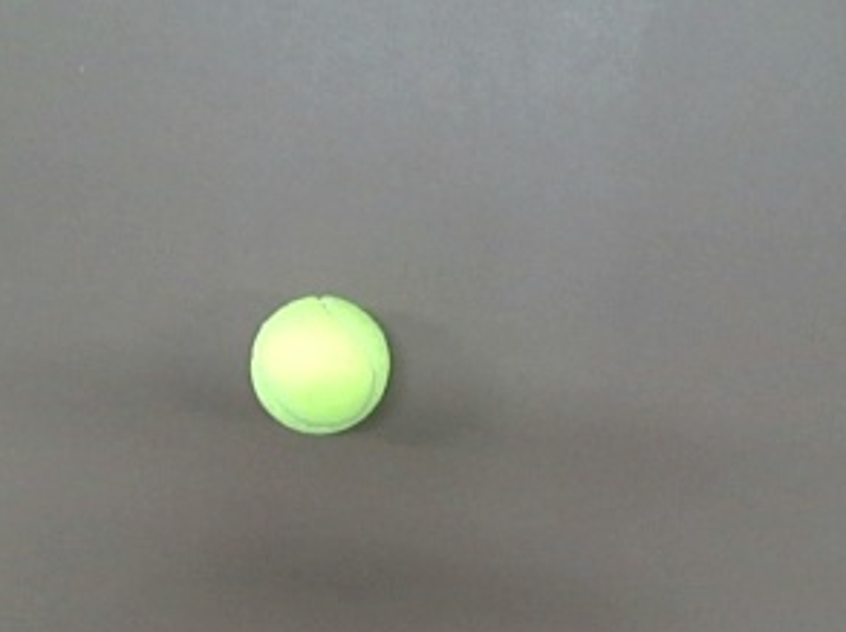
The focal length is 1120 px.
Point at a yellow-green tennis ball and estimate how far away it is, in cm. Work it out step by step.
Location: (321, 347)
Endpoints: (320, 295), (320, 434)
Apparent size = 434 − 295 = 139 px
True size ≈ 6.5 cm
Depth = focal length × true size ÷ apparent size = 1120 × 6.5 ÷ 139 = 52.4 cm
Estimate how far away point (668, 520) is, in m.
0.575
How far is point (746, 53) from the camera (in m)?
0.529
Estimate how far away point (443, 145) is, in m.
0.544
